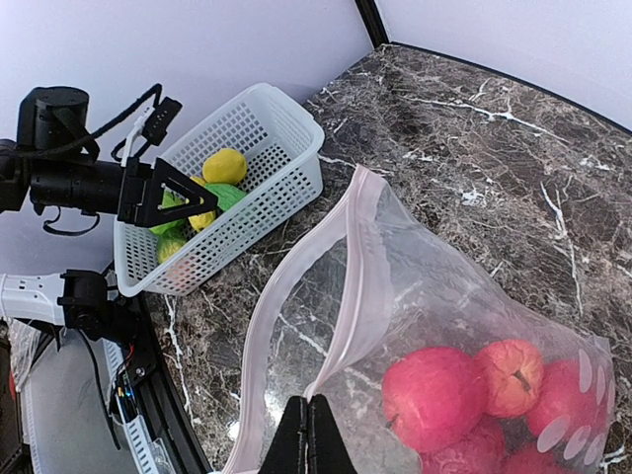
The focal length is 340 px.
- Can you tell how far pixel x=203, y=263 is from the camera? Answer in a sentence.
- The range from the camera to pixel x=203, y=263 is 44.6 cm.
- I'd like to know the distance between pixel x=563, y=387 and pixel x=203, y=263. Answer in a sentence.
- Measured in 3D, the distance from pixel x=563, y=387 to pixel x=203, y=263 is 42.9 cm.
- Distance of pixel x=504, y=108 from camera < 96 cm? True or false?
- true
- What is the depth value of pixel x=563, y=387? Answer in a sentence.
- Judging by eye, pixel x=563, y=387 is 18.4 cm from the camera.
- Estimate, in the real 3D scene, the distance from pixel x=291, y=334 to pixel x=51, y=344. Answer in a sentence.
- From pixel x=291, y=334 to pixel x=51, y=344 it is 63.1 cm.
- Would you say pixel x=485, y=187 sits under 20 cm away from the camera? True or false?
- false
